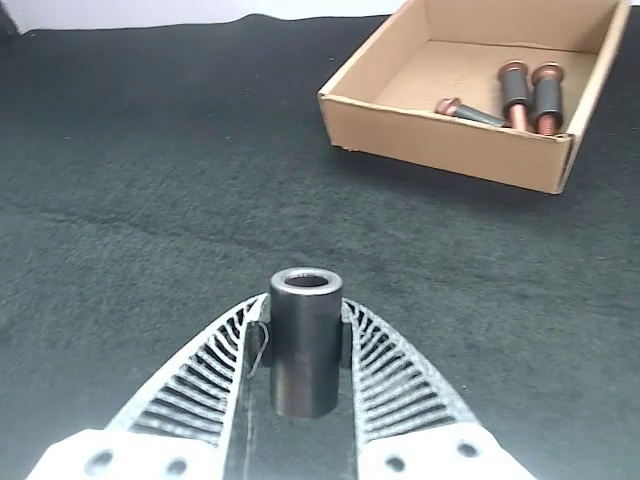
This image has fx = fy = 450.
1. Find the distance between the spot at pixel (263, 274) and the camera.
(A) 272 mm
(B) 103 mm
(C) 167 mm
(A)
2. How much more remote from the camera is the spot at pixel (195, 21) than the spot at pixel (48, 288)?
(A) 134 mm
(B) 227 mm
(B)
3. Depth estimate for the spot at pixel (103, 404), please.
(A) 84 mm
(B) 119 mm
(C) 169 mm
(D) 239 mm
(D)
4. The spot at pixel (204, 233) or the spot at pixel (30, 96): which one is farther away from the camera?
(A) the spot at pixel (204, 233)
(B) the spot at pixel (30, 96)
(B)
5. What's the range from the camera to the spot at pixel (213, 218)?
(A) 318 mm
(B) 71 mm
(C) 33 mm
(D) 150 mm
(A)
